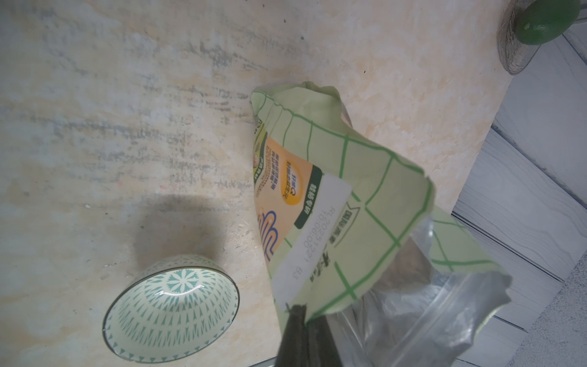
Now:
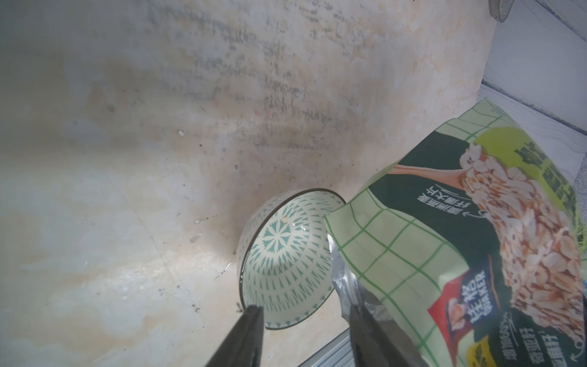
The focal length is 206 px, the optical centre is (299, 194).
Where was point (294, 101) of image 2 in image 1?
[204, 175]
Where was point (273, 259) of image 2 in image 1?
[179, 298]
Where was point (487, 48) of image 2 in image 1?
[497, 99]
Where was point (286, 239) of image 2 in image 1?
[194, 283]
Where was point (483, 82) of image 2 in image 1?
[497, 130]
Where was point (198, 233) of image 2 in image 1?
[107, 274]
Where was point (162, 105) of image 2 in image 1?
[69, 189]
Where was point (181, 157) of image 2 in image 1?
[88, 222]
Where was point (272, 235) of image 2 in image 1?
[177, 279]
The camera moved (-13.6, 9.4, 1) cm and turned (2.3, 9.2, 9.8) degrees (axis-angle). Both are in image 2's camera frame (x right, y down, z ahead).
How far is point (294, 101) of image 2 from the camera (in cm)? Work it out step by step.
Same point in image 1: (204, 175)
Lens distortion: small, but non-square pixels can throw off triangulation
Depth ≈ 19.7 cm
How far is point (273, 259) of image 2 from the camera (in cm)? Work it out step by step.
Same point in image 1: (179, 298)
Lens distortion: small, but non-square pixels can throw off triangulation
Depth ≈ 21.2 cm
